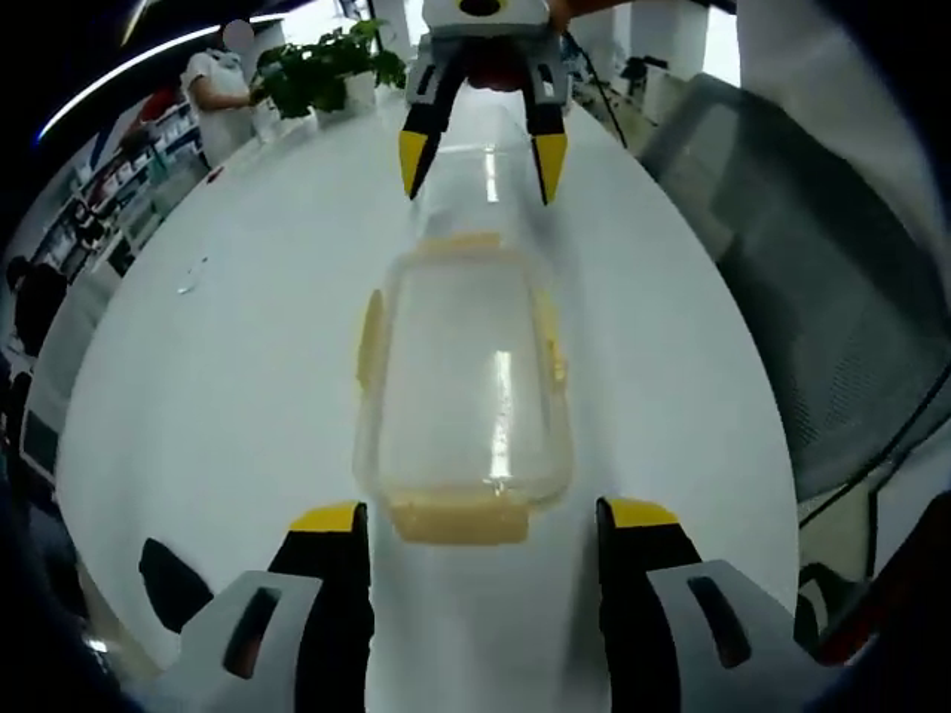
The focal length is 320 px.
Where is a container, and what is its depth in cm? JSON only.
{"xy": [464, 431], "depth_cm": 16.2}
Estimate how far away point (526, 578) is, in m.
0.121
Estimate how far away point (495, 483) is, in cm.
14.7
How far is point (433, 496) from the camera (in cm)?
14.4
